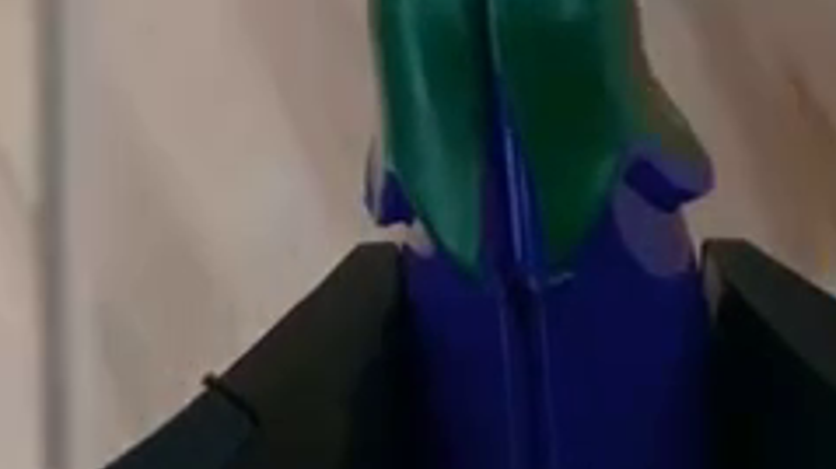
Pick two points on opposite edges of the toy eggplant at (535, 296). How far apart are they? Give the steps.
Actual size ~ 2.2 cm
Opposite edges: (408, 302), (701, 290)
Size in pixels = sqrt((701 - 408)**2 + (302 - 290)**2) = 293 px
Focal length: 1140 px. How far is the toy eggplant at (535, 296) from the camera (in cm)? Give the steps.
Depth = focal length * actual size / size in pixels = 1140 * 2.2 / 293 = 8.6 cm
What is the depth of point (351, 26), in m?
0.164
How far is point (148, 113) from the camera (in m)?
0.176
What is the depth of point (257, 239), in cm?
17.4
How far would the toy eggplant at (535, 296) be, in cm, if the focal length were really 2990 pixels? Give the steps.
Depth = focal length * actual size / size in pixels = 2990 * 2.2 / 293 = 22.5 cm
